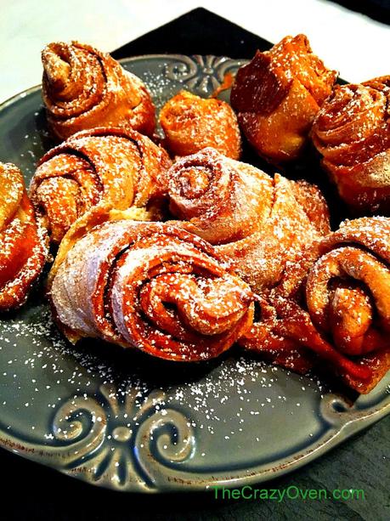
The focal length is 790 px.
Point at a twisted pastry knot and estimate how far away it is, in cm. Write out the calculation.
Position in the image: (150, 291)
Opposite edges: (53, 269), (252, 315)
Apparent span = √((252 - 53)² + (315 - 269)²) = 204 px
Real span ≈ 9.0 cm
Depth = focal length · real span / apparent span = 790 · 9.0 / 204 = 34.9 cm
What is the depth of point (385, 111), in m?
0.39
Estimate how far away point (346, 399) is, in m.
0.36
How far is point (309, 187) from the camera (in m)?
0.42
